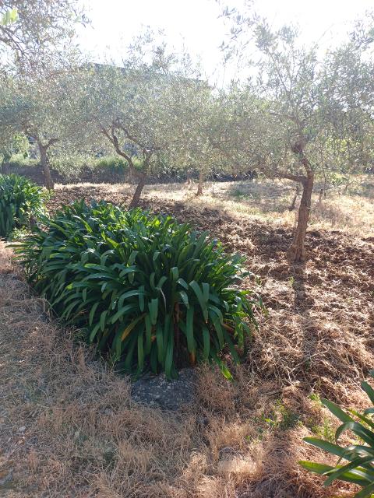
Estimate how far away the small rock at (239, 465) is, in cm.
241.1
